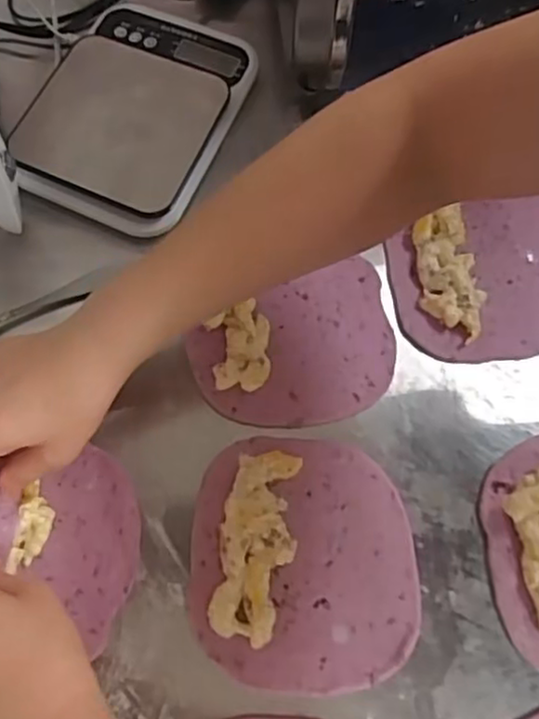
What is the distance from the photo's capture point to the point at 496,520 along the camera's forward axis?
461 mm

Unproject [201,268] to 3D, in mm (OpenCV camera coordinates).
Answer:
(-37, -49, 339)

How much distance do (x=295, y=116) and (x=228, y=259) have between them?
248 mm

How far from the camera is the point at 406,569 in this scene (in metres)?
0.448

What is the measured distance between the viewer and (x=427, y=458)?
47.2 centimetres

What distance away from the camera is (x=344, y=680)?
1.393 ft

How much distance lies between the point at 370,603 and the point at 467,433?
0.410ft

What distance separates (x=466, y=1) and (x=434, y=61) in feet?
1.188

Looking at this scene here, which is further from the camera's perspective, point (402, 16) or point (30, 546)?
point (402, 16)

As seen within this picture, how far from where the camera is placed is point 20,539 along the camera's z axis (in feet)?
1.331

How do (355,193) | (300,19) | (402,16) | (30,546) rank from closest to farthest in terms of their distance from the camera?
1. (355,193)
2. (30,546)
3. (300,19)
4. (402,16)

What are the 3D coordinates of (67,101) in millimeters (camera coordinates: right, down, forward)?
(-156, -199, 471)

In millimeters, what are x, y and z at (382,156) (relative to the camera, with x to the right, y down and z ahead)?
(50, -96, 312)

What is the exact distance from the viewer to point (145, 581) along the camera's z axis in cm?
42.4

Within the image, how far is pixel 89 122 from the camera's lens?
469mm

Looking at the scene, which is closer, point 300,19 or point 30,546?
point 30,546

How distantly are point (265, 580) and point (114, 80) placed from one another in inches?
14.49

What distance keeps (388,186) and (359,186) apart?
15mm

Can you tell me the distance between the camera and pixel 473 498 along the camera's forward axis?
0.467m

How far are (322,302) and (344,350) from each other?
0.036m

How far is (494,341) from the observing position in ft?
1.624

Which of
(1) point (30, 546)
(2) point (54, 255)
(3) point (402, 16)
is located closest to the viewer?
(1) point (30, 546)

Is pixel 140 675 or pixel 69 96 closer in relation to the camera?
pixel 140 675
